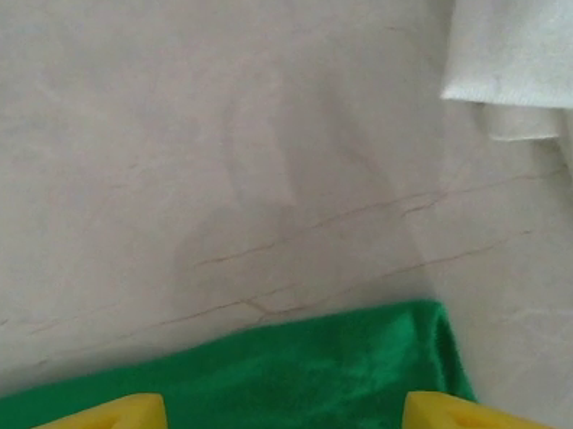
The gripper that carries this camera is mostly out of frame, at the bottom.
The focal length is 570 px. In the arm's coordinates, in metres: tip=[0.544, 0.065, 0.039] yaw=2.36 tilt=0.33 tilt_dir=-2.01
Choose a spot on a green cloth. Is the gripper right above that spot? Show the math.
Green cloth: pixel (285, 412)
Going straight down, the gripper lands at: (293, 376)
Offset right in the image ≈ -0.002 m
Offset up in the image ≈ -0.008 m
Image right, in the arm's axes = (cos(yaw), sin(yaw)) = (cos(2.36), sin(2.36)) = (-0.710, 0.704)
Image up, in the arm's axes = (-sin(yaw), cos(yaw)) = (-0.704, -0.710)
Move = offset right × image right + offset up × image up = -0.002 × (-0.710, 0.704) + (-0.008) × (-0.704, -0.710) = (0.007, 0.004) m
Target = tip + move = (0.544, 0.065) + (0.007, 0.004) = (0.551, 0.069) m
Distance to move = √(0.007² + 0.004²) = 0.008 m
Lined up (within 0.02 m)? 0.008 < 0.02, so yes
